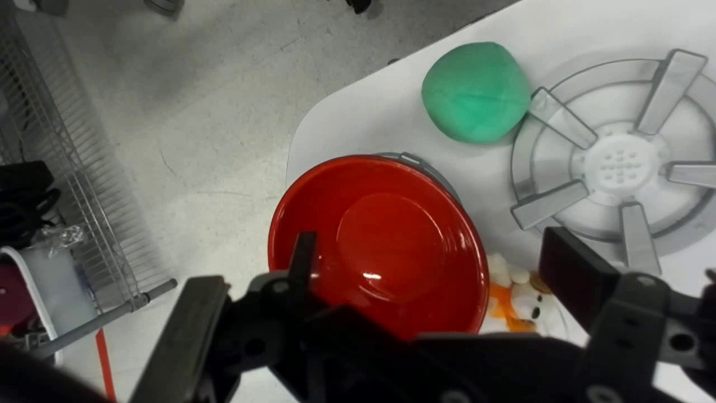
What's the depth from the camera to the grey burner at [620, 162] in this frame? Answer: 280 millimeters.
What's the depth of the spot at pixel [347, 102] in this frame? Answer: 353 millimeters.
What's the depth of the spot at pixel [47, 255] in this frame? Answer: 971 millimeters.
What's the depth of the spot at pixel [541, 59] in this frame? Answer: 295 millimeters.
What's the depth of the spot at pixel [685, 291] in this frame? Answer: 297 millimeters.
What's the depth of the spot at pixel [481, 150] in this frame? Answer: 322 millimeters.
